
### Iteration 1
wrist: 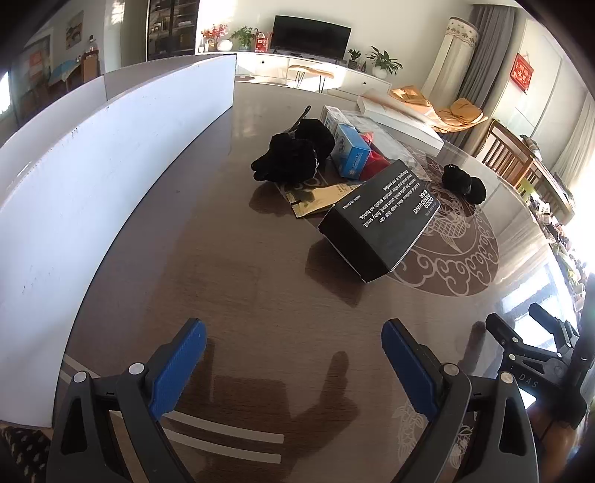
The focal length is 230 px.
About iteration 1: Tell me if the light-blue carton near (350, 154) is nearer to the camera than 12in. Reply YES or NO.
YES

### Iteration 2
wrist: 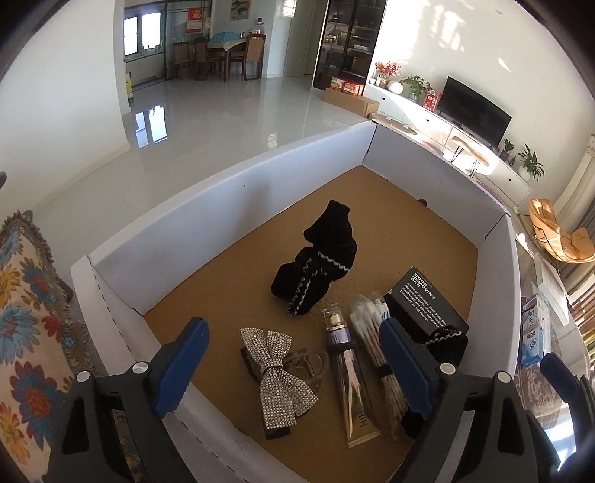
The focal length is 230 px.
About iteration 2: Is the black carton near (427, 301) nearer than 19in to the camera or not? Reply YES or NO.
YES
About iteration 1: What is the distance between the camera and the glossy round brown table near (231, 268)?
Along the camera's viewing axis, the glossy round brown table near (231, 268) is 6.2in out.
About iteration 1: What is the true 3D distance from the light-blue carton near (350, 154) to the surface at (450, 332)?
The distance separating the light-blue carton near (350, 154) and the surface at (450, 332) is roughly 7.7in.
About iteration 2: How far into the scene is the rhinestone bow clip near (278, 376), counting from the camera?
Seen from the camera, the rhinestone bow clip near (278, 376) lies at a depth of 5.5in.
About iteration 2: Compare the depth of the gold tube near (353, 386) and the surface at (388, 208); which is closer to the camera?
Between the gold tube near (353, 386) and the surface at (388, 208), the one that comes first in depth is the gold tube near (353, 386).
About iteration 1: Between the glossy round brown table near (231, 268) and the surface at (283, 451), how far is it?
The surface at (283, 451) and the glossy round brown table near (231, 268) are 4.9in apart.
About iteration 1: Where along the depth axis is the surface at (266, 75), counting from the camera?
The surface at (266, 75) is at a depth of 82.3in.
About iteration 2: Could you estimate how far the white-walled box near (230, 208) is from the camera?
The camera sees the white-walled box near (230, 208) at a depth of 8.5in.
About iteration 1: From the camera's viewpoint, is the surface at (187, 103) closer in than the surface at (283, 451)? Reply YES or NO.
NO
